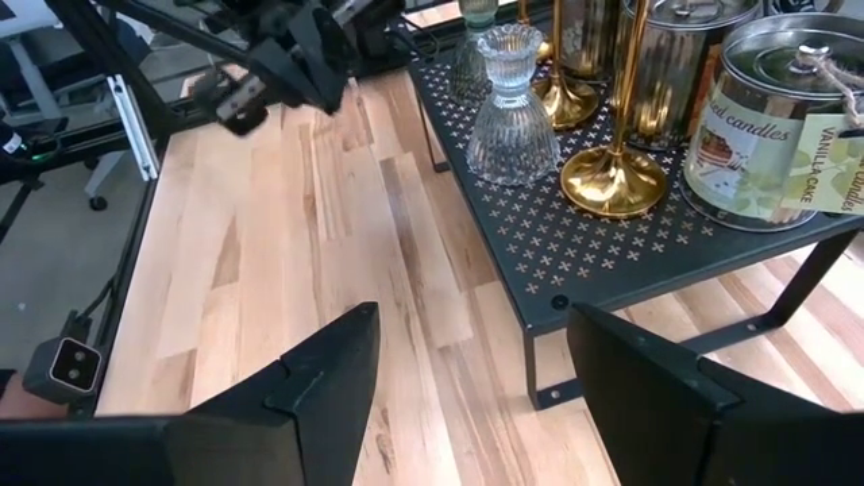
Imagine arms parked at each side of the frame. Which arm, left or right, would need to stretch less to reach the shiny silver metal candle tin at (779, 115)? Right
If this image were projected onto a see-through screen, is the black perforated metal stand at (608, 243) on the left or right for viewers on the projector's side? Right
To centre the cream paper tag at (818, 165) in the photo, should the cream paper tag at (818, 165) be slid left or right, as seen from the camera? Left
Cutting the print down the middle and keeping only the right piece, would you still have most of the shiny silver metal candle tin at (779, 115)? Yes
